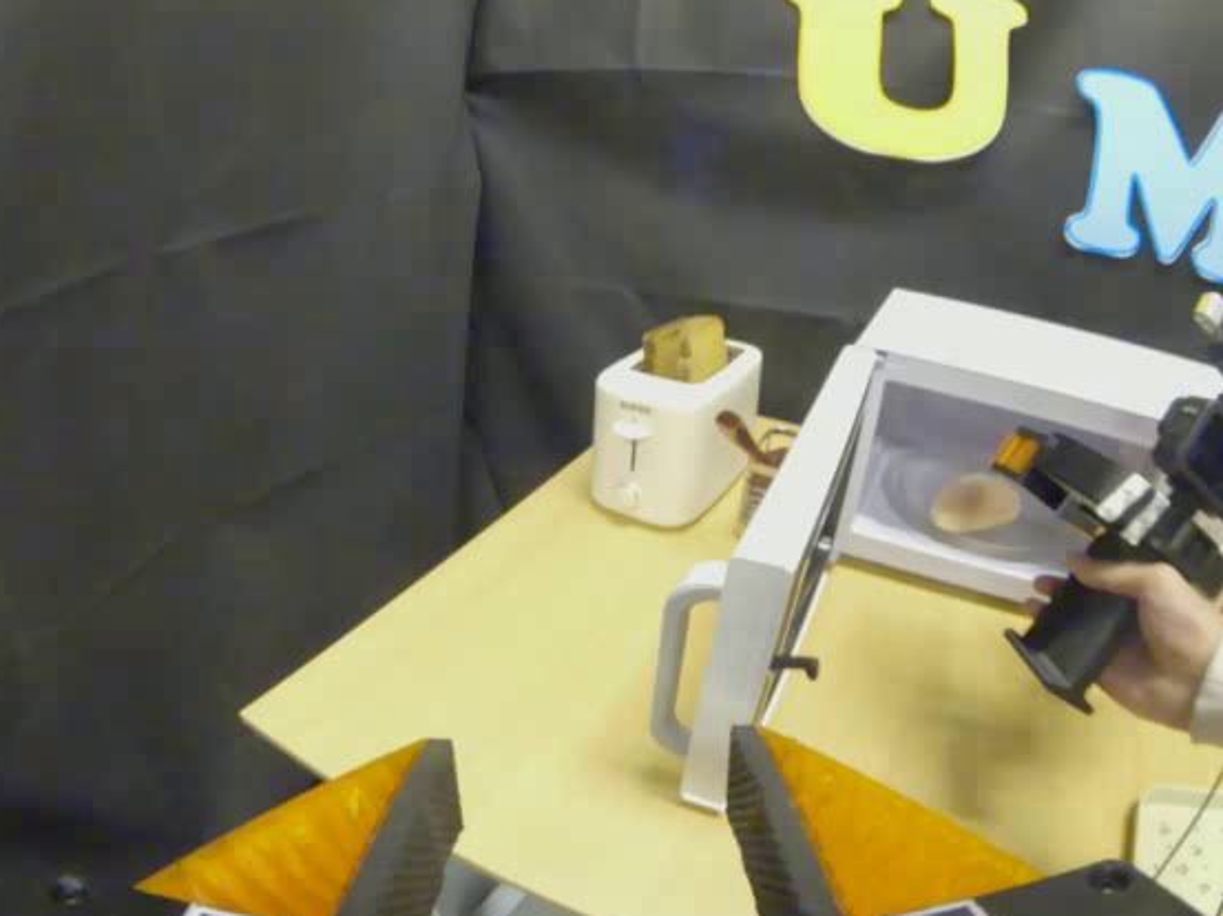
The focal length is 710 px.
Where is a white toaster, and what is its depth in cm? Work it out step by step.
Position in the image: (673, 432)
Edge pixels: (595, 429), (726, 436)
Size in the image = √((726 − 595)² + (436 − 429)²) = 131 px
Actual size ≈ 14.5 cm
Distance from the camera = focal length × actual size / size in the image = 710 × 14.5 / 131 = 78.6 cm
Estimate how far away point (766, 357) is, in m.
1.086
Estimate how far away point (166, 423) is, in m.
0.746
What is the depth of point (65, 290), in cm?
58.7
